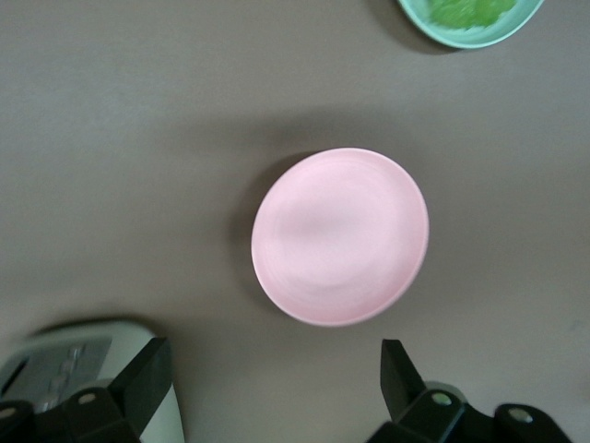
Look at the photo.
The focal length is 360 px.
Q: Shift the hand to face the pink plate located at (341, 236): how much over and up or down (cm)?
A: Right by 6.0cm; up by 2.7cm
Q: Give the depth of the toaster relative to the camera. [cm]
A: 31.8cm
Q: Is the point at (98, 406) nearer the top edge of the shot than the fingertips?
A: No
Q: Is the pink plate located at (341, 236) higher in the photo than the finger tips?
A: Yes
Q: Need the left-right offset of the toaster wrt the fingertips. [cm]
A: Left by 20.8cm
